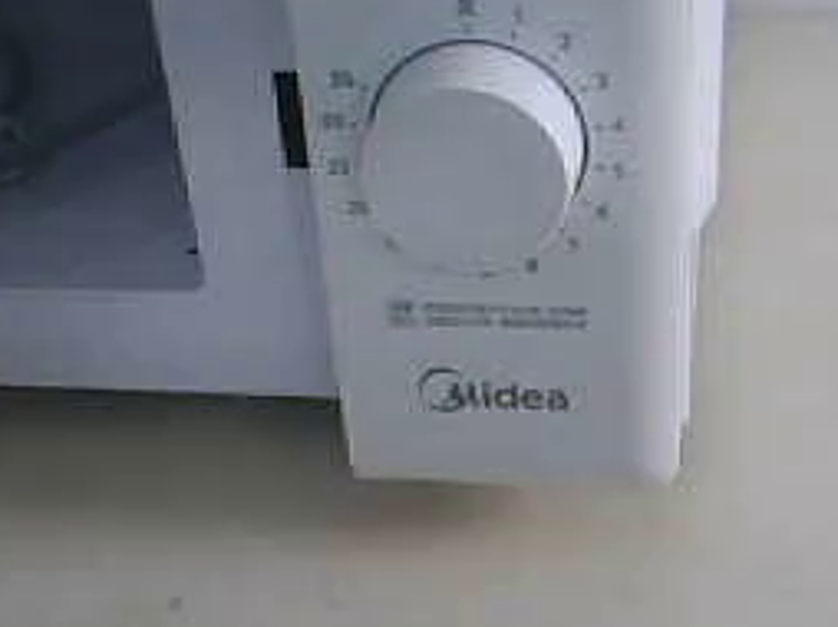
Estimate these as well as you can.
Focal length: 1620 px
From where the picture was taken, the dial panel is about 32.3 cm away.
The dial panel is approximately 4.4 cm in width.
